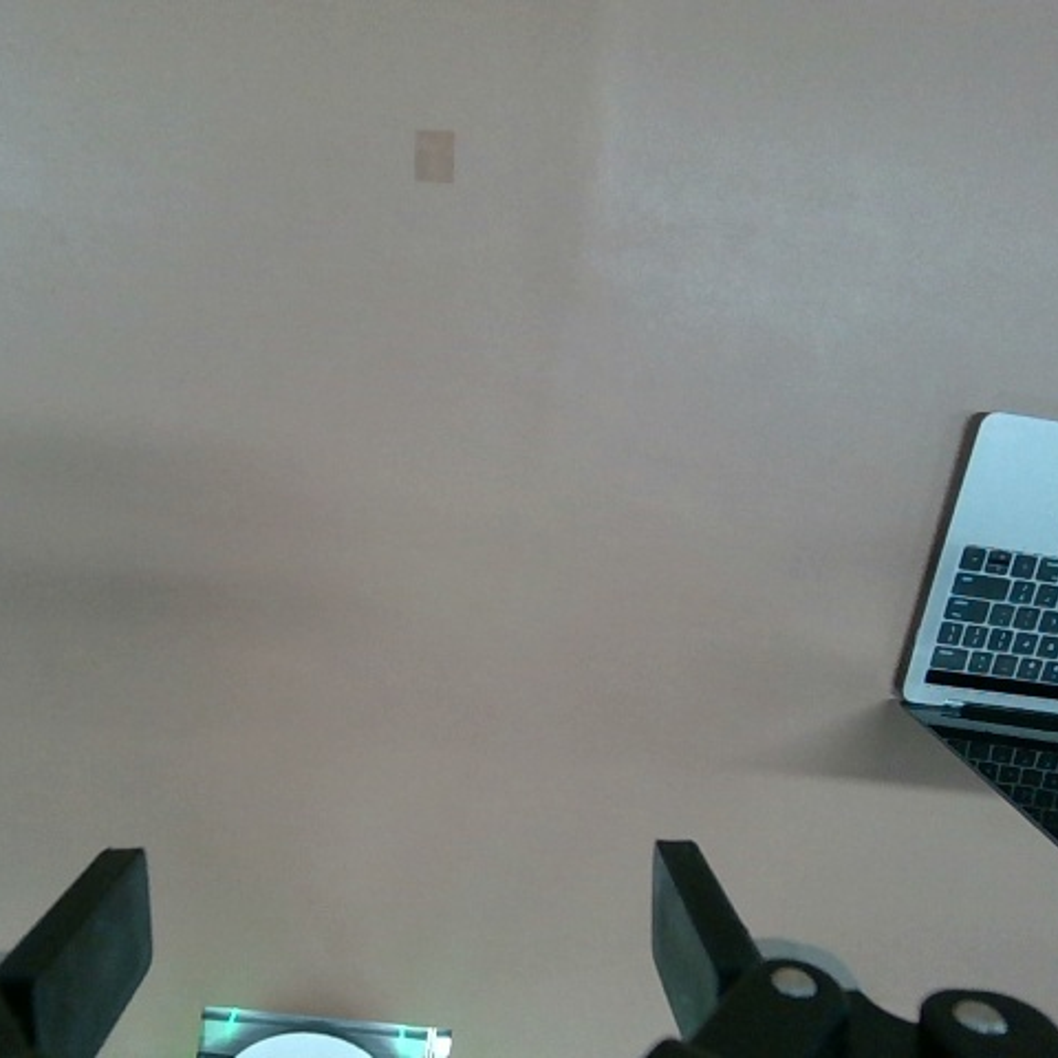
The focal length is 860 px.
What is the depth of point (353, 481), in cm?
56.4
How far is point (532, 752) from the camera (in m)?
0.616
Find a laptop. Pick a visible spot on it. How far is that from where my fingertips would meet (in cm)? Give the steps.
Where the fingertips would meet: at (404, 861), depth ≈ 16.4 cm
Laptop: at (1032, 655), depth ≈ 60.5 cm
Ahead = object depth - fingertip depth = 60.5 - 16.4 = 44.1 cm
Right of the fingertips ≈ 42.1 cm
Down from the fingertips ≈ 2.1 cm
Total distance = sqrt(ahead^2 + right^2 + down^2) = sqrt(44.1^2 + 42.1^2 + 2.1^2) = 61.0 cm
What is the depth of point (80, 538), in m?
0.568
